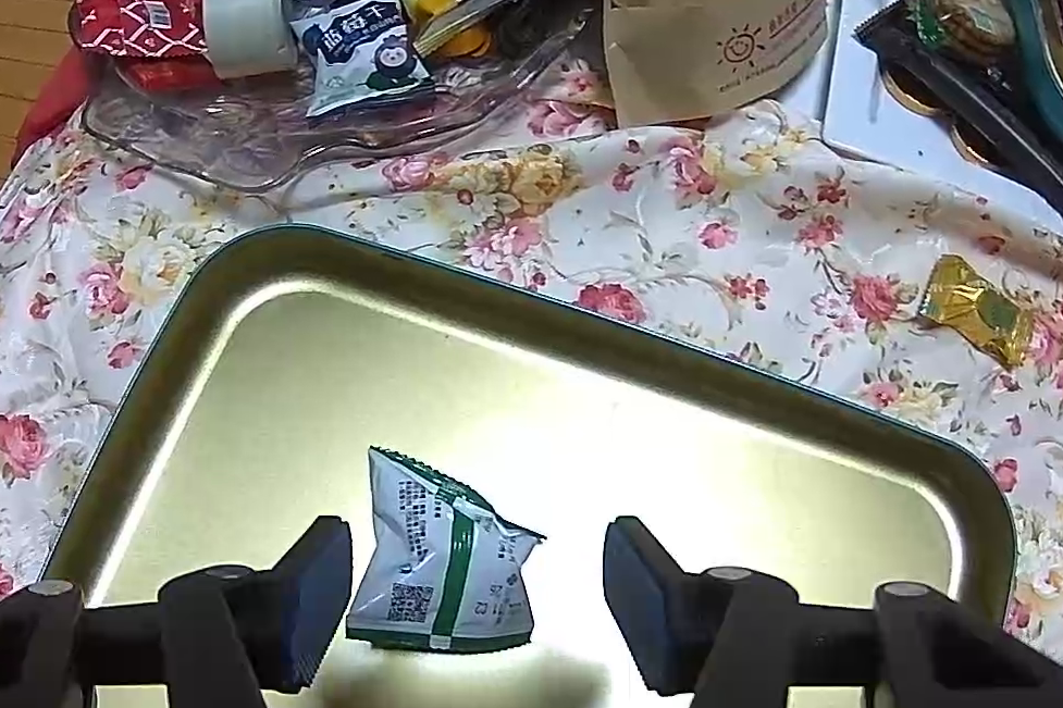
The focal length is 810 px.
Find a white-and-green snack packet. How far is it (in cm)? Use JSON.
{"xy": [439, 586], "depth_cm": 22.8}
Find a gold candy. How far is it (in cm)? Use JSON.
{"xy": [959, 297], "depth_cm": 28.3}
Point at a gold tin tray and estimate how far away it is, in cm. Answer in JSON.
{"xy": [306, 350], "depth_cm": 29.0}
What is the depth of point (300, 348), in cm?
29.0
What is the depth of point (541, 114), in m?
0.312
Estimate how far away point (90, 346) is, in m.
0.286
